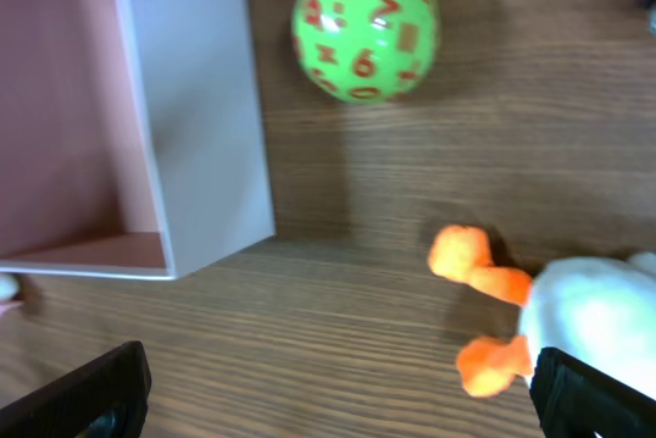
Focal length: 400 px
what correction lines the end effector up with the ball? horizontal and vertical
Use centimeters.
Right 0.6 centimeters and up 6.6 centimeters.
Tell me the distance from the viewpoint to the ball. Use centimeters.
About 15.9 centimeters.
